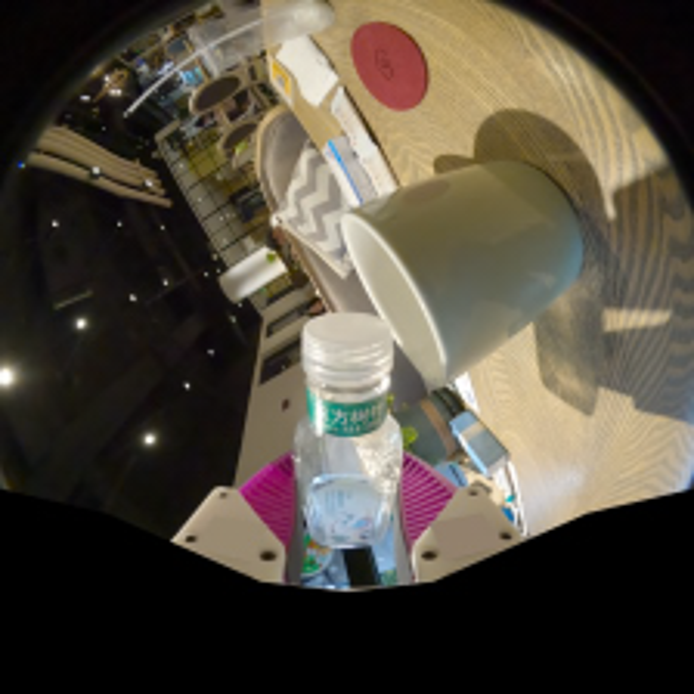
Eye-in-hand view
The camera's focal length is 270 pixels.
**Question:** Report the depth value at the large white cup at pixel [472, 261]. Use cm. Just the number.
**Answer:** 7.2

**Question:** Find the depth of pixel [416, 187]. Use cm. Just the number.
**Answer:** 8.7

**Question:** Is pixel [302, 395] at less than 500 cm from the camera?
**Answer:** Yes

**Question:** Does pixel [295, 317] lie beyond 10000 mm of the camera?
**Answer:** No

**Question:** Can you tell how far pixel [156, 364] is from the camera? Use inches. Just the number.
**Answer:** 110.8

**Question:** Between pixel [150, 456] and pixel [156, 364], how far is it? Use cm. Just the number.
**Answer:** 124.5

